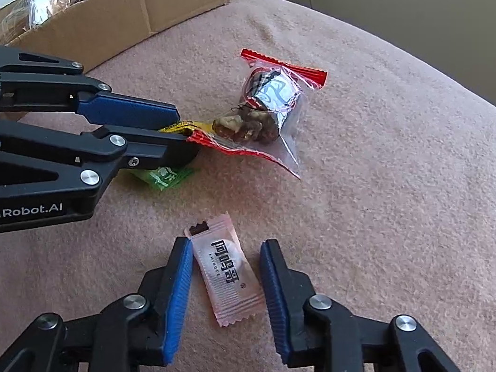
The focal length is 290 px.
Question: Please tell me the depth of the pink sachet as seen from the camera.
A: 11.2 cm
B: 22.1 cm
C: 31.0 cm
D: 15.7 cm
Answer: A

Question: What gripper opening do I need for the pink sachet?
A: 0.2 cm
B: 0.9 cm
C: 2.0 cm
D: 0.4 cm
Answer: C

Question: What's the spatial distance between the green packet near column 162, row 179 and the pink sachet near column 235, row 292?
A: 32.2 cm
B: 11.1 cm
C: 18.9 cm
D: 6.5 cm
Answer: D

